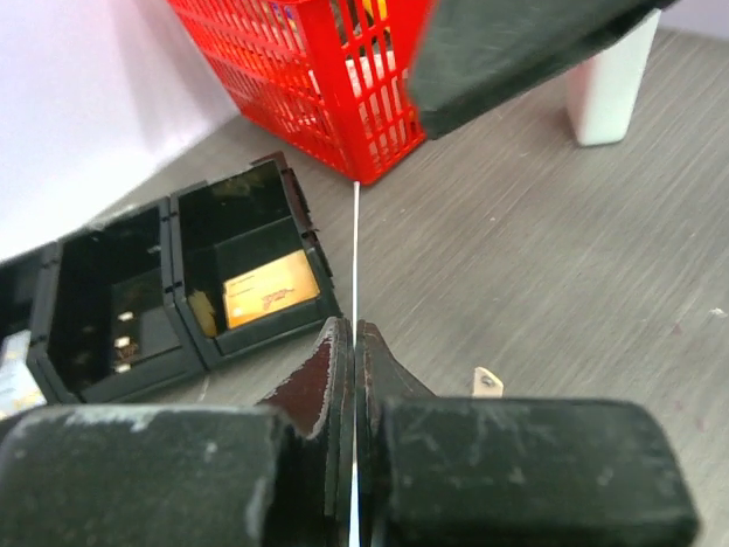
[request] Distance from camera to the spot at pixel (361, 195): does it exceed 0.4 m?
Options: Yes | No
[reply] Yes
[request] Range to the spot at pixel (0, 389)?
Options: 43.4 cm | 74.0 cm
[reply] 43.4 cm
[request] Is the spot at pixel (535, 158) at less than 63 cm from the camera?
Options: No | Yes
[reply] Yes
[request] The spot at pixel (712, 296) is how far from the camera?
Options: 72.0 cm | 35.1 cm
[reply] 35.1 cm
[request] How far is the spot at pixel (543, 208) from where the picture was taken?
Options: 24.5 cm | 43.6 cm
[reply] 43.6 cm
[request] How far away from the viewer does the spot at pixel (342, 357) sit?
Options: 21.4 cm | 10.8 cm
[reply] 10.8 cm
